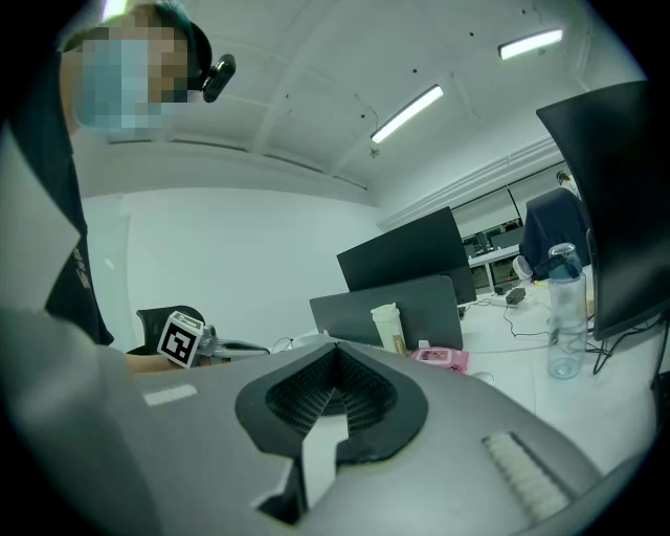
[request] Guess how far the point at [419, 187] is from the lens. Measure in meters.
[reply] 2.63 m
[request] From this vantage point, how far off is the point at [218, 285] (meters)?
[reply] 1.34 m
[request] depth from camera for the point at [363, 409]
Measure in meters.
[reply] 0.07 m
